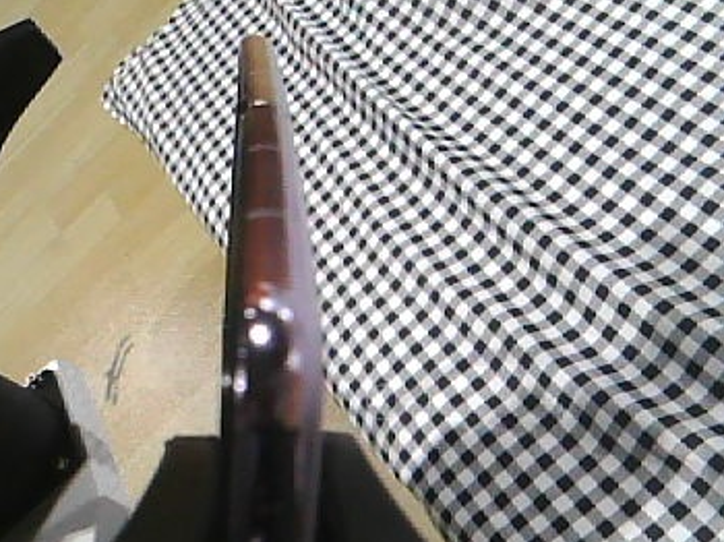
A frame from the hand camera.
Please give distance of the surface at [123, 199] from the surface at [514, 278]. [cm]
139.6 cm
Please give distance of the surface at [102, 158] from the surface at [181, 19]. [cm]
95.7 cm
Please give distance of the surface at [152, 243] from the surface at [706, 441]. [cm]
141.7 cm
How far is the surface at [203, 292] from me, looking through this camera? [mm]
1777 mm
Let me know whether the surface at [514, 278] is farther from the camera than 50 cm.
Yes
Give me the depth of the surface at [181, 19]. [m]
1.287 m
